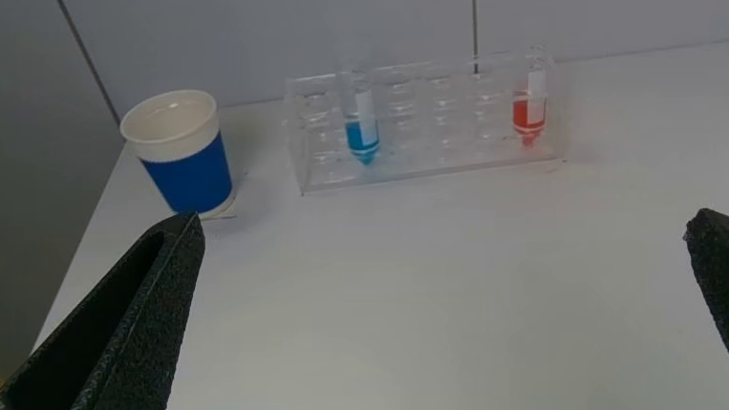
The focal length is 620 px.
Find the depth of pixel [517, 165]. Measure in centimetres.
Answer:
Somewhere near 53.0 cm.
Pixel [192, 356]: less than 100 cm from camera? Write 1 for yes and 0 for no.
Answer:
1
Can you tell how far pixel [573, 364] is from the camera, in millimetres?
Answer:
376 mm.
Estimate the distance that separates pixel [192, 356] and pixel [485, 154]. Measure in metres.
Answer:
Just about 0.297 m.
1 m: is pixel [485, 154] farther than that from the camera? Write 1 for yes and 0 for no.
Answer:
0
